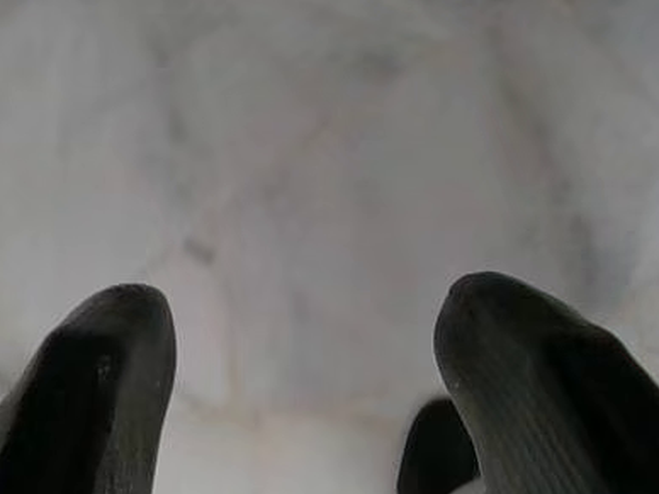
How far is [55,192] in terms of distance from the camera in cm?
69.3

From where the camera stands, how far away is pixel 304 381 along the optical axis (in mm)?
654

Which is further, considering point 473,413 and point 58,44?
point 58,44

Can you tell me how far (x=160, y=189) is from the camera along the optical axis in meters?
0.679

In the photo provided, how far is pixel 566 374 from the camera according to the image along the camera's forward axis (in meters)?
0.072

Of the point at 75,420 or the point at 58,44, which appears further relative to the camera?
the point at 58,44

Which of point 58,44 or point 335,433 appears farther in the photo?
point 58,44

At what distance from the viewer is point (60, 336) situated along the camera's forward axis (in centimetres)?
7.3

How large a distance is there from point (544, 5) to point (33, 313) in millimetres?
618

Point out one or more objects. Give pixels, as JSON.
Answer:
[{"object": "pale marble floor", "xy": [272, 138]}]

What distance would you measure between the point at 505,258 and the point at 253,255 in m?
0.236

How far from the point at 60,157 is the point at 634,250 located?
57.4 centimetres

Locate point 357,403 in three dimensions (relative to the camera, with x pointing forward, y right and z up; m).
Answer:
(0.653, 0.025, -0.147)

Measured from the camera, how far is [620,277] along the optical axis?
66.5 cm

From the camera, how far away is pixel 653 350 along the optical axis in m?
0.657

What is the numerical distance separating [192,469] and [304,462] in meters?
0.107

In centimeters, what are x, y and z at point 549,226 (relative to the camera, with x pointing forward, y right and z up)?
(67.0, 20.4, 1.9)

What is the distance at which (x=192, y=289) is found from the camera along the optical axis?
661mm
